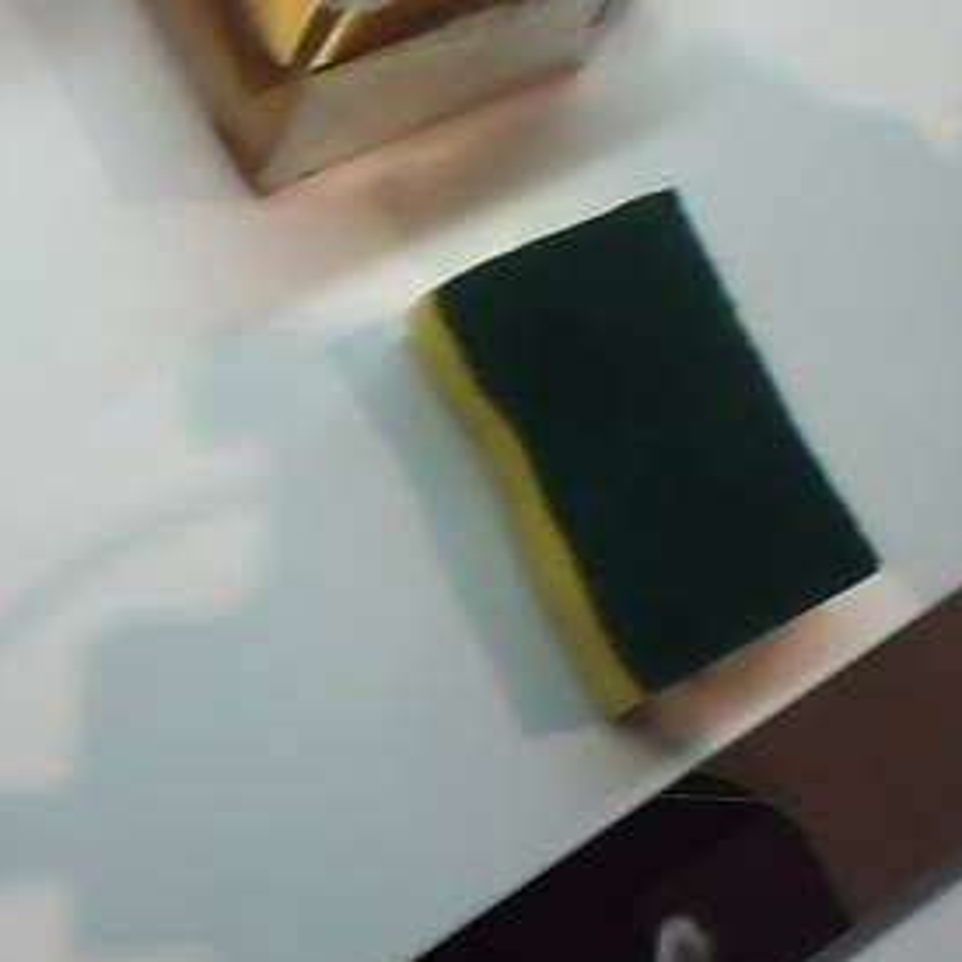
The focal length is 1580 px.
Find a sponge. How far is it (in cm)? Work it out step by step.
Position in the image: (683, 522)
Endpoints: (526, 247), (743, 642)
Apparent size = sqrt((743 - 526)^2 + (642 - 247)^2) = 451 px
Actual size ≈ 10.0 cm
Depth = focal length * actual size / apparent size = 1580 * 10.0 / 451 = 35.0 cm
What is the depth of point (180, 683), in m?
0.338
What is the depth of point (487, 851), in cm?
34.7
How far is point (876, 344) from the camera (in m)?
0.413
